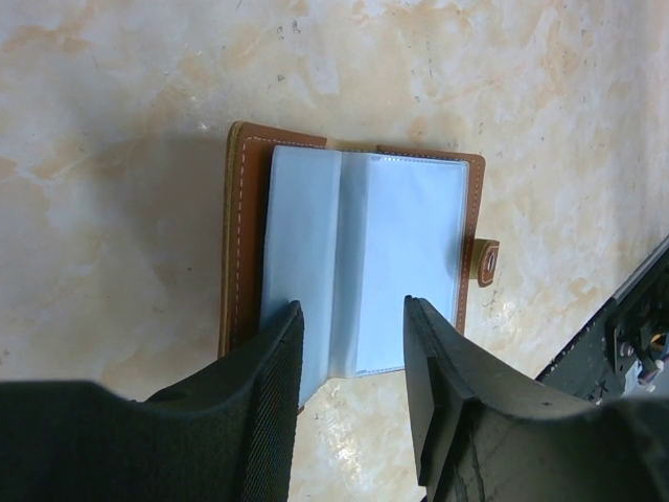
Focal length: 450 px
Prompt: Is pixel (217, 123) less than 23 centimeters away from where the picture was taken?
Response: Yes

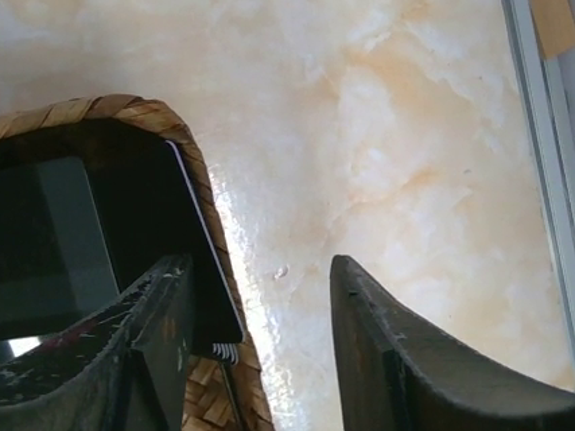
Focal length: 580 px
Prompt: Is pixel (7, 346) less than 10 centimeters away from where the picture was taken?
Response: No

